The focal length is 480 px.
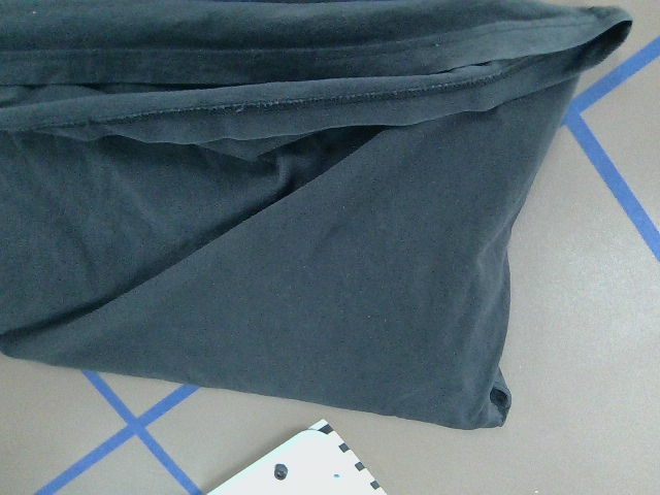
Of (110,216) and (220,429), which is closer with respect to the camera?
(110,216)

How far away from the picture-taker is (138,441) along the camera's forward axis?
14.99 inches

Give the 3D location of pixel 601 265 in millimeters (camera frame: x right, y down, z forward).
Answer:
(181, 13, 319)

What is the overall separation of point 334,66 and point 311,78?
16 millimetres

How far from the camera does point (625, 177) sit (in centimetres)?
30.7

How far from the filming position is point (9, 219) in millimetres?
341

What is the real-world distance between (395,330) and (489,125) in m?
0.15

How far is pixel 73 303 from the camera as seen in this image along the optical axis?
0.34 metres

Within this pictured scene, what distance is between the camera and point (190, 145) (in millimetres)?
315

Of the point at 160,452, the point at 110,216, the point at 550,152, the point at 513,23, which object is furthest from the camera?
the point at 160,452

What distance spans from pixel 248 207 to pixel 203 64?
0.312 feet

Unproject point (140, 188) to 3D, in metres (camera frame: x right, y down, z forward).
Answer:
(-0.128, -0.039, 0.321)

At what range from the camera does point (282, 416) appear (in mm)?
365

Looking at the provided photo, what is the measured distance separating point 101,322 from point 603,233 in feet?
1.16

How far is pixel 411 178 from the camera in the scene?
0.30 m

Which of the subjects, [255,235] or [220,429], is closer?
[255,235]

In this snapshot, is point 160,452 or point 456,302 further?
point 160,452

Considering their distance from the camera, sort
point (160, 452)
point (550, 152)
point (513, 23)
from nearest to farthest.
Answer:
point (513, 23) → point (550, 152) → point (160, 452)

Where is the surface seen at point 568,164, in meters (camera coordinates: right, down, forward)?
(0.154, -0.053, 0.309)

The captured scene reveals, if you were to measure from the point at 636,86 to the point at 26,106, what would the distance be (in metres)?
0.39

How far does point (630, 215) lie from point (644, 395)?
13.0cm

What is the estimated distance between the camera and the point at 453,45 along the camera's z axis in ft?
0.91

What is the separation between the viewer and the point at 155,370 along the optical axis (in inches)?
14.11
